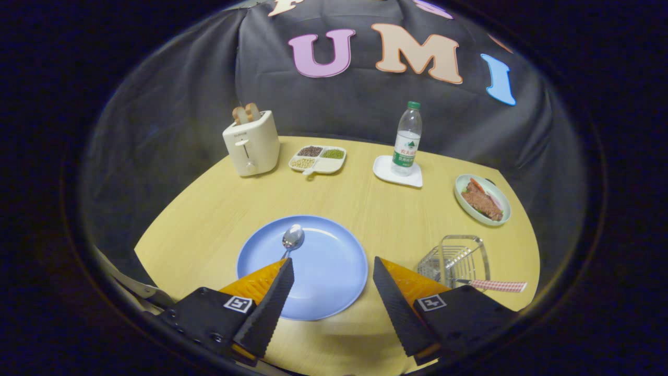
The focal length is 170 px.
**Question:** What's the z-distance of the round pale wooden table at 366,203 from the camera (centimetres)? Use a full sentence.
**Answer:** Seen from the camera, the round pale wooden table at 366,203 lies at a depth of 37.1 cm.

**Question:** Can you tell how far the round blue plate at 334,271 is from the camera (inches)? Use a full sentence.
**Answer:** The distance between the lens and the round blue plate at 334,271 is 9.6 in.

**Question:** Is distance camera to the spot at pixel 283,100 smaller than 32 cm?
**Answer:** no

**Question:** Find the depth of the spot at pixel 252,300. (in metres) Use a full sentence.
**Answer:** The range from the camera to the spot at pixel 252,300 is 0.065 m.

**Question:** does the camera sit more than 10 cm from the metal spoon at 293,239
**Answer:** yes

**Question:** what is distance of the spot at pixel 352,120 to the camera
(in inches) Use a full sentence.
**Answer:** In camera coordinates, the spot at pixel 352,120 has a depth of 25.2 in.

